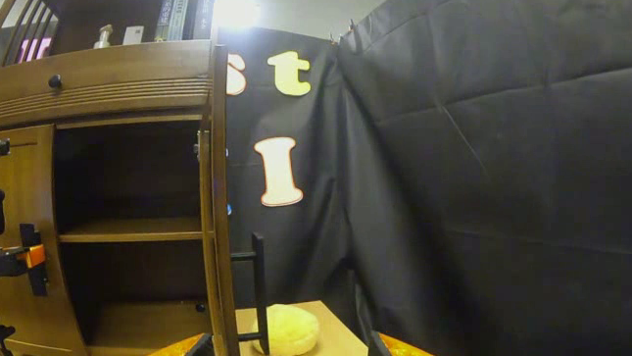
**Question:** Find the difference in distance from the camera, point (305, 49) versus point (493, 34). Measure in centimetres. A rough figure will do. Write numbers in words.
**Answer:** Eighty-seven centimetres.

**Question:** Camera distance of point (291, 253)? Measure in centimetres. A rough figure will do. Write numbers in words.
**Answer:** One hundred twenty-seven centimetres.

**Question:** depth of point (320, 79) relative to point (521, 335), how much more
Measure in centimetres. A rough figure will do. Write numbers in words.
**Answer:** Ninety-five centimetres.

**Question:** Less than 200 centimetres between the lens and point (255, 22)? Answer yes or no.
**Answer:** Yes.

